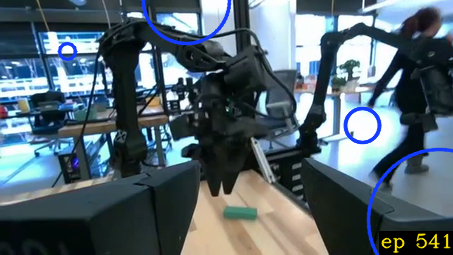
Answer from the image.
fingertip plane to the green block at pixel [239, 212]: 32.3 cm
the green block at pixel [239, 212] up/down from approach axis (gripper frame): 29.3 cm down
